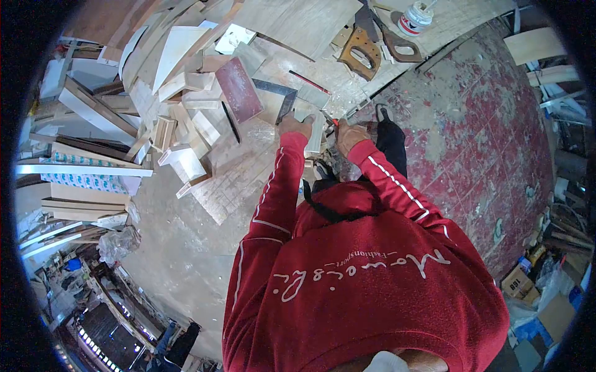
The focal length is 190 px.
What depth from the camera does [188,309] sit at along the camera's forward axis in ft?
6.709

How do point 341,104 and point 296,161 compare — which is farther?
point 341,104

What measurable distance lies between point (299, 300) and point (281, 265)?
81mm

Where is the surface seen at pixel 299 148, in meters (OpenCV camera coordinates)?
(-0.020, -0.096, 0.409)

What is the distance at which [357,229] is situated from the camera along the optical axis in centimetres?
29.6

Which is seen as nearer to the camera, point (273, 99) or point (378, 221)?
point (378, 221)

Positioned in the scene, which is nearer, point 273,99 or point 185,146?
point 273,99

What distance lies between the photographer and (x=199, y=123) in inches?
20.67

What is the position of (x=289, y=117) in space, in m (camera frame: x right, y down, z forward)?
(-0.044, -0.177, 0.424)

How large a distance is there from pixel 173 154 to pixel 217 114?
236 mm

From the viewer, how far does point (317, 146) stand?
496mm

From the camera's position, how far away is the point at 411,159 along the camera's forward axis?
1105 millimetres

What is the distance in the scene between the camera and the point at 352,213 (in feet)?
1.267

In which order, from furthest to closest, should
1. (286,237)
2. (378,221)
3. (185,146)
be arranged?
(185,146) → (286,237) → (378,221)

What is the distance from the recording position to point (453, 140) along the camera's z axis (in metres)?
1.017

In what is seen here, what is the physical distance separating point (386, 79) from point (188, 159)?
686 millimetres

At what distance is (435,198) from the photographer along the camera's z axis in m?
1.143

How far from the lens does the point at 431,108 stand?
971 millimetres

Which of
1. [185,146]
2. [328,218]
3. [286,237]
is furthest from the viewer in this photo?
[185,146]

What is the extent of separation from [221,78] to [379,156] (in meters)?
0.488

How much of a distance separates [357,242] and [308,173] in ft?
3.358

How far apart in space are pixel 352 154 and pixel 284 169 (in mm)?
153

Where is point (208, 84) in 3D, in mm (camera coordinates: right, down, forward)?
(-326, -355, 490)
